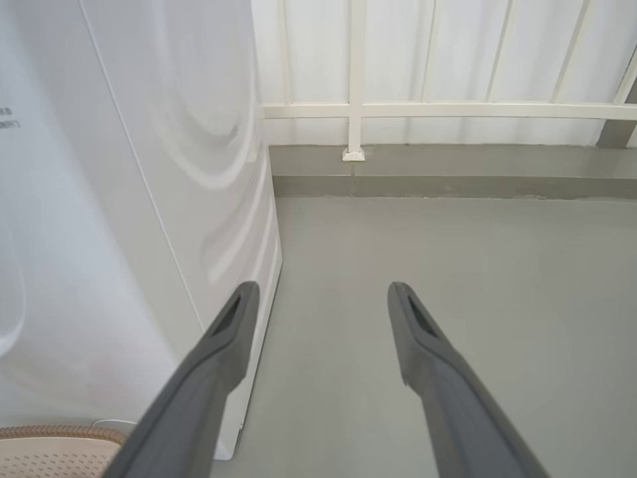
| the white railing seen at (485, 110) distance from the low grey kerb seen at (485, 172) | 171mm |
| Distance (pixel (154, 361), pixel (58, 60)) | 225mm |
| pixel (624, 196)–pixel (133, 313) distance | 1198mm |
